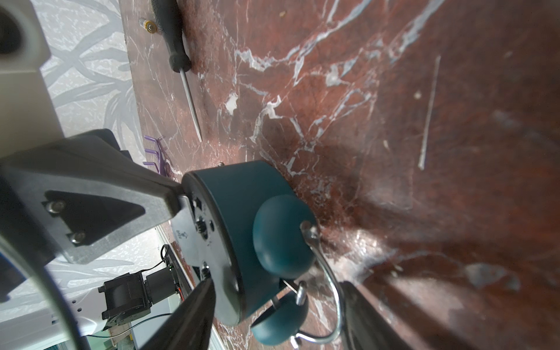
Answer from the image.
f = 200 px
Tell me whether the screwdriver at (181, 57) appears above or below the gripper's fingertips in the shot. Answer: above
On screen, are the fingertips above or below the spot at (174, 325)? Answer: above
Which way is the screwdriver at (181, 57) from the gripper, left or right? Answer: left
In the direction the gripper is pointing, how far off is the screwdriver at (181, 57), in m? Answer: 0.170
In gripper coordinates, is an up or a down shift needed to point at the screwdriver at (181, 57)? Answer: up
